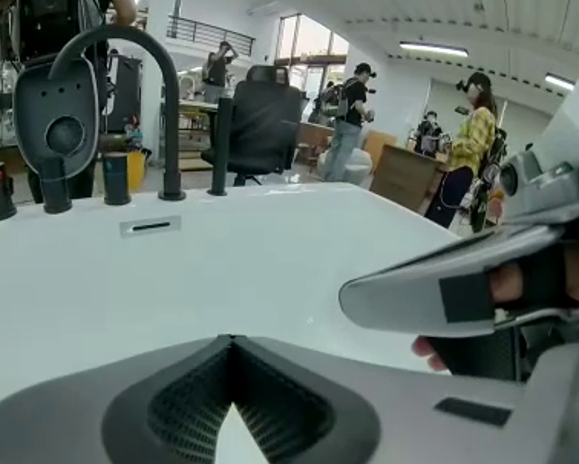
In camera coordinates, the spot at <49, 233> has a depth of 22cm.
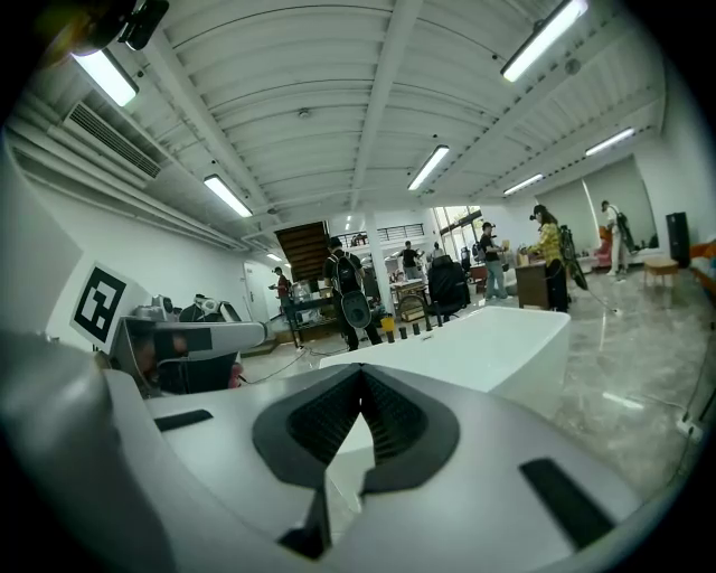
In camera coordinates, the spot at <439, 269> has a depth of 248cm.
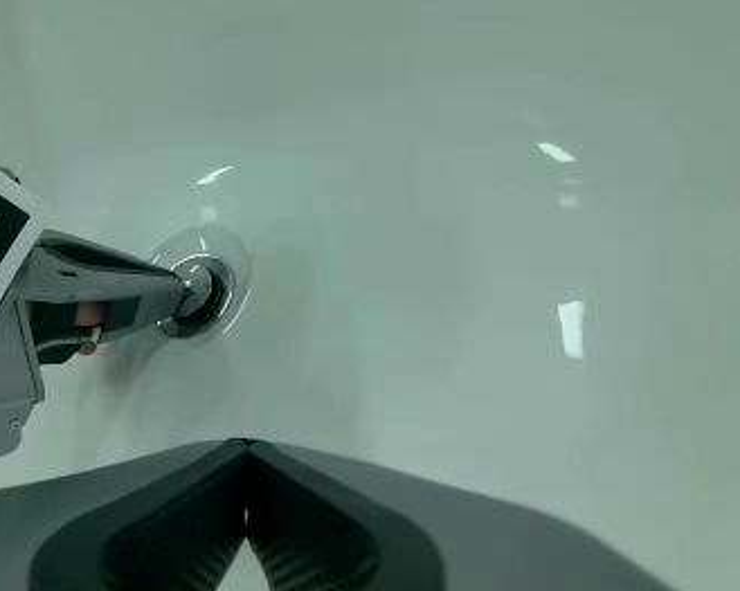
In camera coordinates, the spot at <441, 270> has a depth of 24cm.
